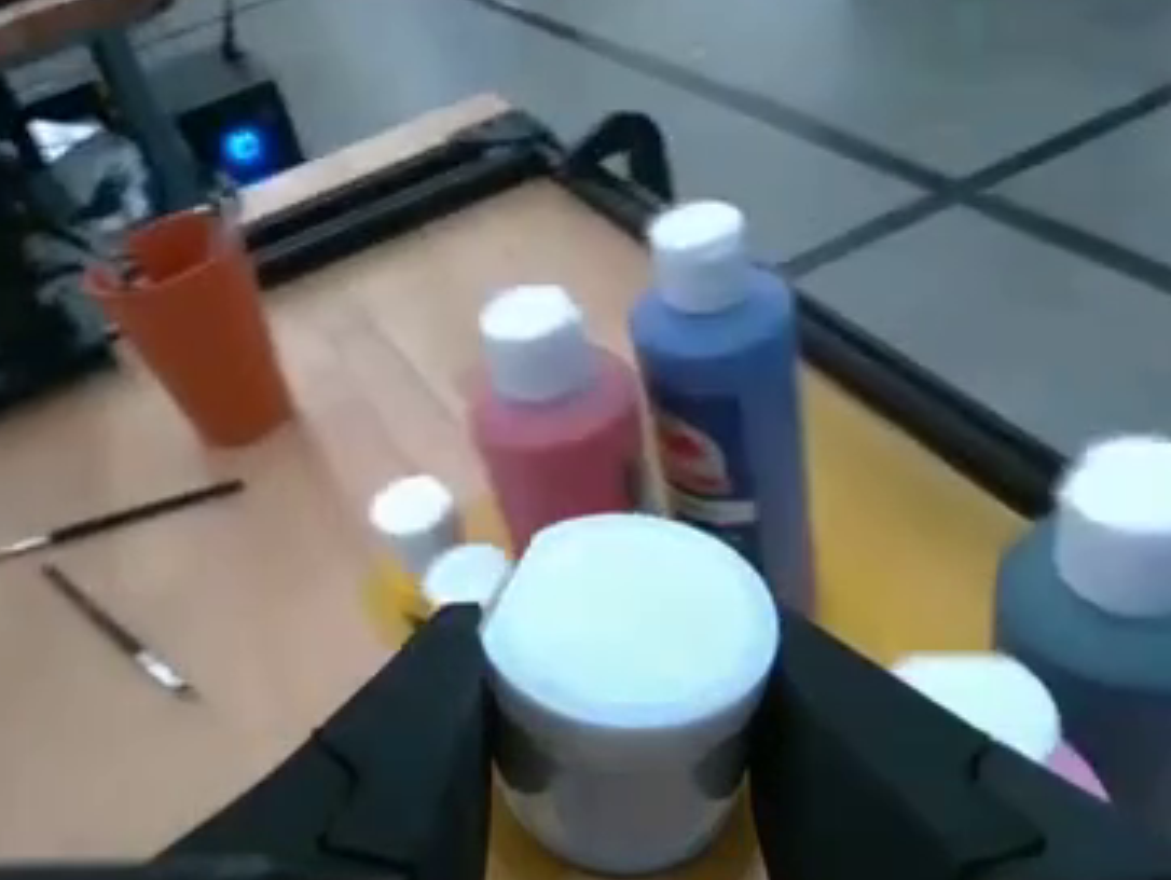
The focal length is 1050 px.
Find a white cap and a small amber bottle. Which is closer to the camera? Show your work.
White cap: pixel (1146, 499), depth ≈ 18.7 cm
Small amber bottle: pixel (629, 632), depth ≈ 9.4 cm
Comparison: 9.4 < 18.7
Closer to the camera: small amber bottle
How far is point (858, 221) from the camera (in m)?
2.227
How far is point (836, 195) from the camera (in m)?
2.332
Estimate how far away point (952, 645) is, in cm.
37.0
